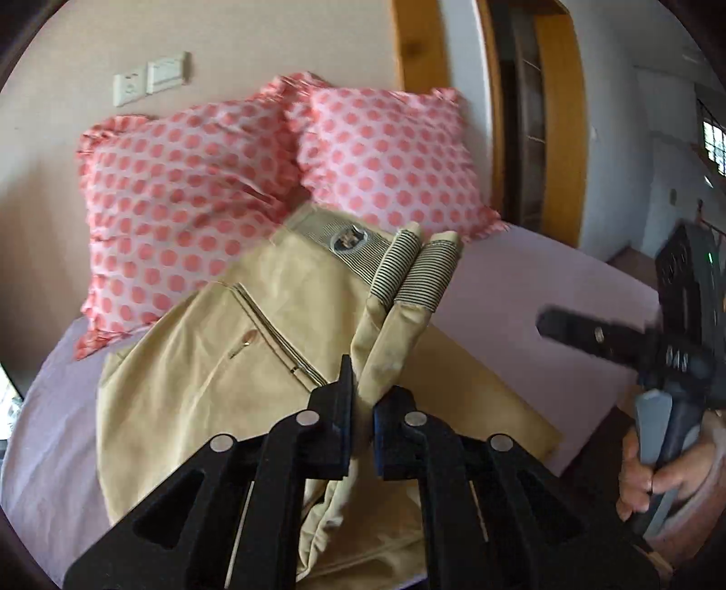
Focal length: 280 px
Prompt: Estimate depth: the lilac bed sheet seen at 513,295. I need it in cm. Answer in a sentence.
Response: Relative to the camera, the lilac bed sheet seen at 513,295 sits at a depth of 36.3 centimetres.

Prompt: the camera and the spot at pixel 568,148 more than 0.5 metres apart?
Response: Yes

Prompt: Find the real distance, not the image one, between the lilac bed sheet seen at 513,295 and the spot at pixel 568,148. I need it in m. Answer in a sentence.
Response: Taking depth into account, the lilac bed sheet seen at 513,295 and the spot at pixel 568,148 are 1.573 metres apart.

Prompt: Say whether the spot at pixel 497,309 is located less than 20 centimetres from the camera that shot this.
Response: No

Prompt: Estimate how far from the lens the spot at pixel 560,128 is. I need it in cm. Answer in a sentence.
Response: Looking through the camera, the spot at pixel 560,128 is about 113.8 centimetres away.

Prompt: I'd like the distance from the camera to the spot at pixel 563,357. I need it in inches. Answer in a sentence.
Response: The distance between the lens and the spot at pixel 563,357 is 9.6 inches.

